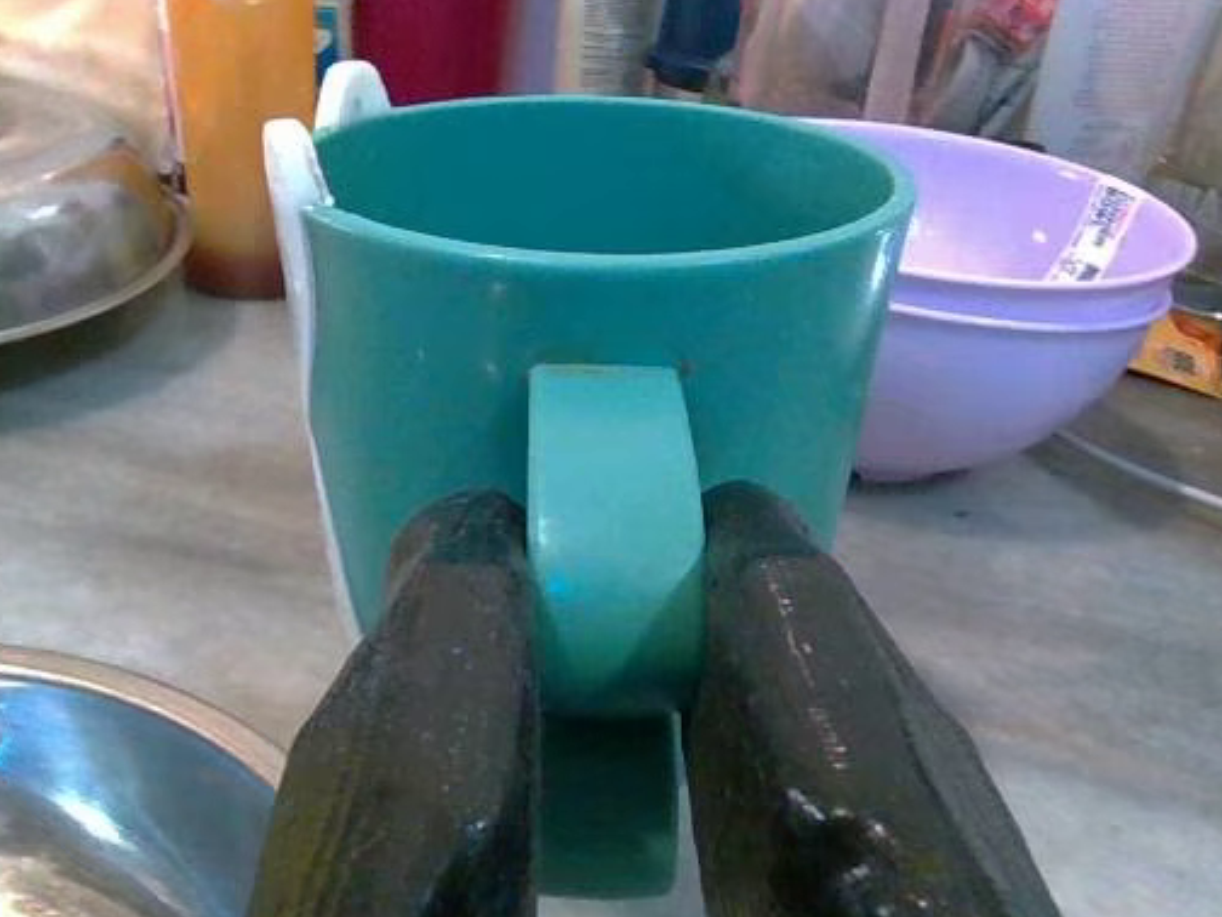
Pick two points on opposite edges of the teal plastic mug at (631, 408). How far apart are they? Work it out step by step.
Actual size ≈ 7.1 cm
Edges: (310, 334), (851, 459)
Size in the image = √((851 − 310)² + (459 − 334)²) = 555 px
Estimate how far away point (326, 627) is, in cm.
20.7
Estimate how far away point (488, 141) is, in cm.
16.2
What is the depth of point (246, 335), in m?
0.33
